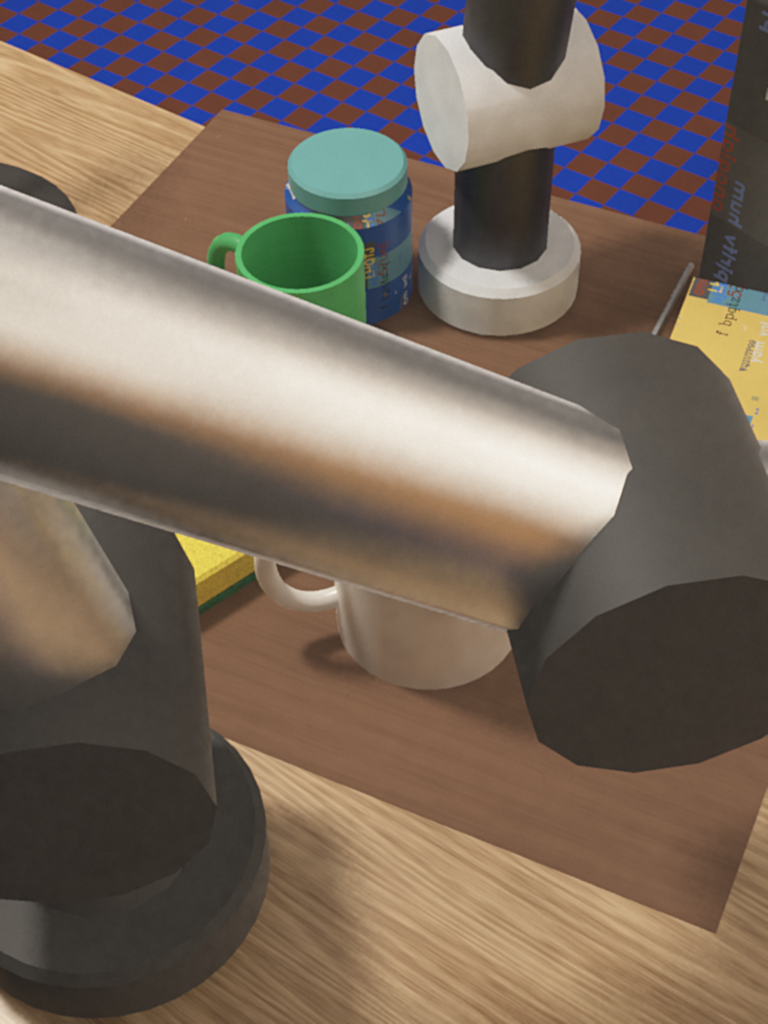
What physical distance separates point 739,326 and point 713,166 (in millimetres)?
1545

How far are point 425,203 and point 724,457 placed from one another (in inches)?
20.63

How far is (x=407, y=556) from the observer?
1.502 ft

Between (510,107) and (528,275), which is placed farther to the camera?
(528,275)

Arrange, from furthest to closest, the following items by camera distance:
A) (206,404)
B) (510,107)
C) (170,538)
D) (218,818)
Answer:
(510,107) > (218,818) > (170,538) > (206,404)

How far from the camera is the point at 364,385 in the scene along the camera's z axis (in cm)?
44.2

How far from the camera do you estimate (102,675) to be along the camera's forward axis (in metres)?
0.518

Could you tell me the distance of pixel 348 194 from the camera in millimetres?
828

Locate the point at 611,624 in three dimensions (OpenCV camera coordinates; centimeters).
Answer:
(6.8, 3.3, 46.0)

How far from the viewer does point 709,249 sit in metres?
0.856

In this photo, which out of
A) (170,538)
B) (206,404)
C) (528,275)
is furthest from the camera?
(528,275)

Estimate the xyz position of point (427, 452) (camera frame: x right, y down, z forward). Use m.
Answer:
(0.013, -0.017, 0.447)

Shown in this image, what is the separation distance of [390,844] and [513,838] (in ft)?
0.175

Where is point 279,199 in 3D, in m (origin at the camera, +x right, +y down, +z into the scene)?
(-0.066, -0.199, 0.983)

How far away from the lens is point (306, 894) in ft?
2.144

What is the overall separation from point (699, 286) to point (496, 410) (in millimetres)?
391

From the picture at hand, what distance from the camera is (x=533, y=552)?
466mm

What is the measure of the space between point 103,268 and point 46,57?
7.292ft

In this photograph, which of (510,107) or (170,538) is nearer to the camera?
(170,538)

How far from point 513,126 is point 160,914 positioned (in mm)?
430

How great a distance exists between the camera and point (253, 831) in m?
0.634

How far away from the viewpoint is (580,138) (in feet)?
2.726

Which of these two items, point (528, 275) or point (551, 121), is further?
point (528, 275)
